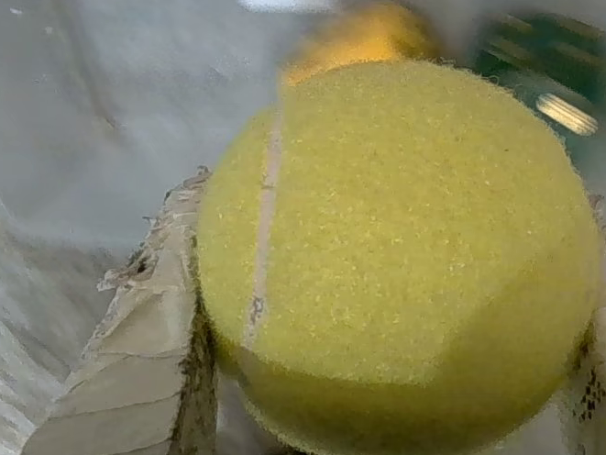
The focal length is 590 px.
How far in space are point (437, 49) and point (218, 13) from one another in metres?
0.103

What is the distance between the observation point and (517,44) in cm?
22.3

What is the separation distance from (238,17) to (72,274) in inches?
10.09

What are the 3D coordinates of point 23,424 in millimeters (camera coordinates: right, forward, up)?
(-300, 639, -211)

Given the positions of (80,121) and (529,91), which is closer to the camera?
(529,91)

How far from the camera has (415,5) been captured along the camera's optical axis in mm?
243

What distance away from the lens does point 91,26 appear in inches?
11.99

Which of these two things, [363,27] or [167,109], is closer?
[363,27]

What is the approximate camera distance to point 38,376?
563 mm

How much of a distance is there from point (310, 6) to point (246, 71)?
48 millimetres

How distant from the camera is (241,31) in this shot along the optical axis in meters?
0.277

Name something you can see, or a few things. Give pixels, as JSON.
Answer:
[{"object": "tennis ball", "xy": [394, 262]}]

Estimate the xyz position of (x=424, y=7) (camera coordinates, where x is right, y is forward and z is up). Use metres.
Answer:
(0.051, 0.242, 0.091)

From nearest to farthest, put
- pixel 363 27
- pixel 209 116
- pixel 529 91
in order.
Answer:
pixel 529 91, pixel 363 27, pixel 209 116

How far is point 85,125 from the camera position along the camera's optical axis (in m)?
0.345

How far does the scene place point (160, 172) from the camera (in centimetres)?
34.7

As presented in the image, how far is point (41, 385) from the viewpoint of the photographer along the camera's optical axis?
57.3 cm

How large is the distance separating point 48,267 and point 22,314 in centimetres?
8.3
